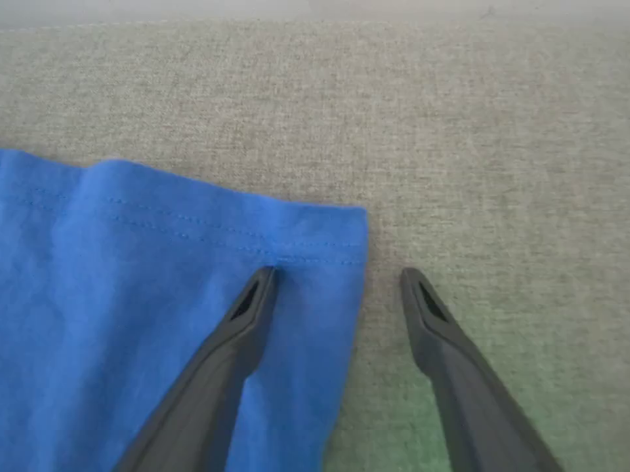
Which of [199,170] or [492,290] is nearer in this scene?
[492,290]

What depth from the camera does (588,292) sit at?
4.42 inches

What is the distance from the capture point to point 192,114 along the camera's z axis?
144 millimetres

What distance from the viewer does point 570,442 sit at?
0.098 metres

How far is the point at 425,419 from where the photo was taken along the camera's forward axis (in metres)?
0.104

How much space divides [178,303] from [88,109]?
0.338 feet

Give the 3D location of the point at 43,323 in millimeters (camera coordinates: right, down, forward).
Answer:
(-93, 30, 114)

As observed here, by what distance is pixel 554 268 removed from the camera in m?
0.115

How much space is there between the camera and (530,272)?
0.377 ft

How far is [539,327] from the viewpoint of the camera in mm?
109

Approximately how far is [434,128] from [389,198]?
0.040 meters

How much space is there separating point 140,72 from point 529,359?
19.9 centimetres

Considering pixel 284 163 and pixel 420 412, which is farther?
pixel 284 163

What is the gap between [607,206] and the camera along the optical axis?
0.122m

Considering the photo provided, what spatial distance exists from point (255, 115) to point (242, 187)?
1.38 inches

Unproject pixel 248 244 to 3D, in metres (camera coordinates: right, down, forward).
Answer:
(-0.025, 0.003, 0.124)

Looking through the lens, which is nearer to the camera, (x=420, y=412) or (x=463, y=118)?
(x=420, y=412)

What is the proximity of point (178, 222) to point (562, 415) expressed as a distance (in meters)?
0.149

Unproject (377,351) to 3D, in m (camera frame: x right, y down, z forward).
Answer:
(0.021, 0.039, 0.108)

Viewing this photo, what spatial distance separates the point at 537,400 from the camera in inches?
4.01

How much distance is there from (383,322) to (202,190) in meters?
0.082
